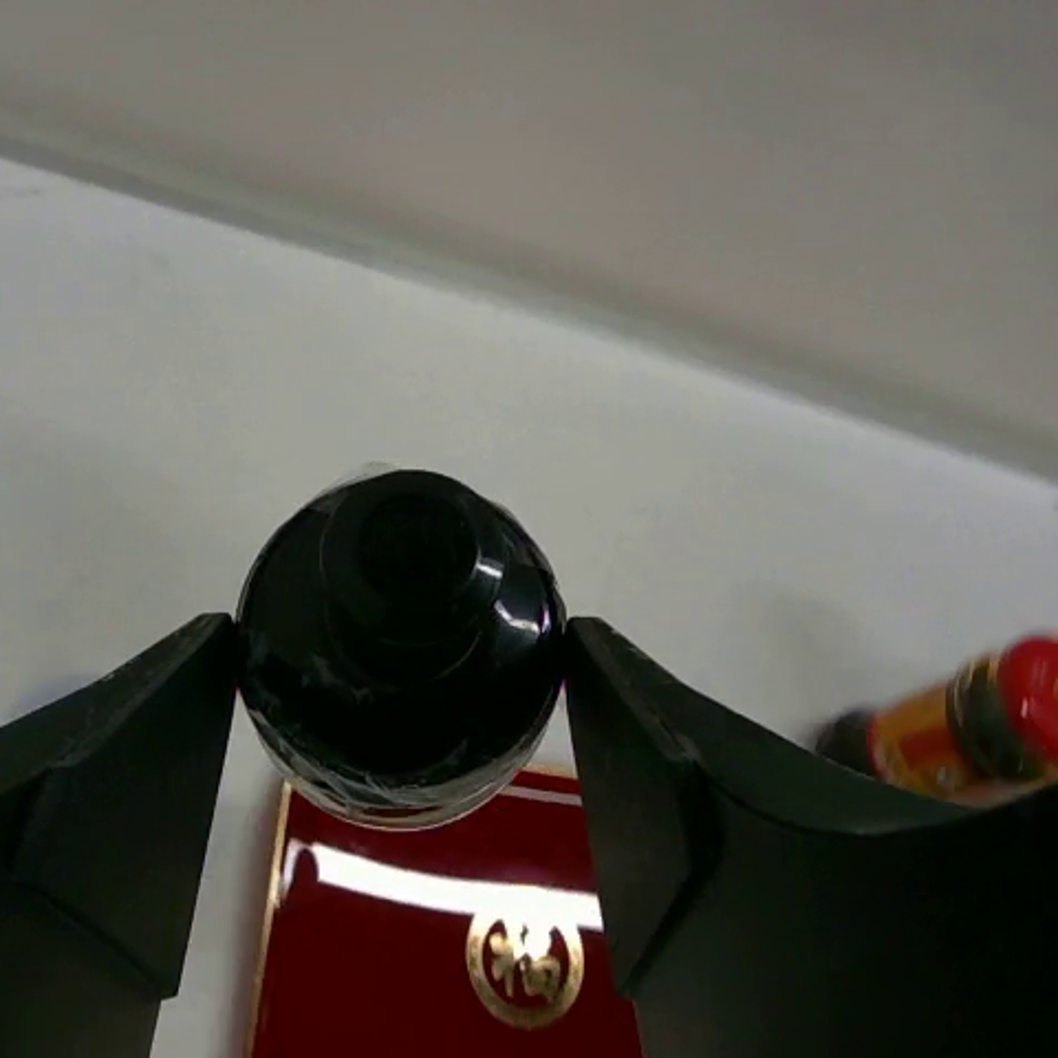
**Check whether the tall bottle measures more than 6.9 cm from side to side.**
No

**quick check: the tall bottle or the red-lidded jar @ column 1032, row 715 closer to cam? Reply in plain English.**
Looking at the tall bottle and the red-lidded jar @ column 1032, row 715, what sits nearer the lens is the tall bottle.

